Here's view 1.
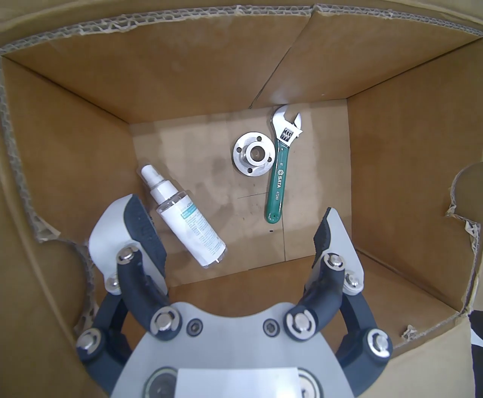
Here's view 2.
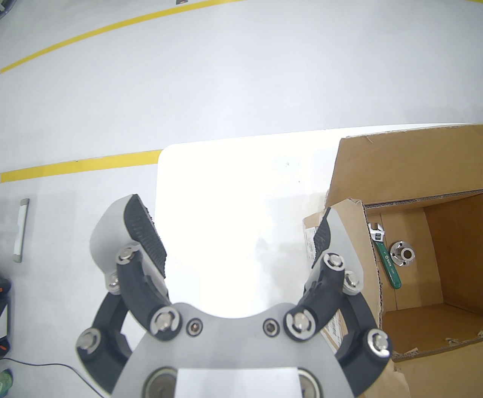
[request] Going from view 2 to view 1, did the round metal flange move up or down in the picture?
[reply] up
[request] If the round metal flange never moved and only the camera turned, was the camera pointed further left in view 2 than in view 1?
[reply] yes
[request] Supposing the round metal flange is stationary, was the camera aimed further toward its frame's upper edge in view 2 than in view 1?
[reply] yes
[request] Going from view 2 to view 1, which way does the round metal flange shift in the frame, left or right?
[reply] left
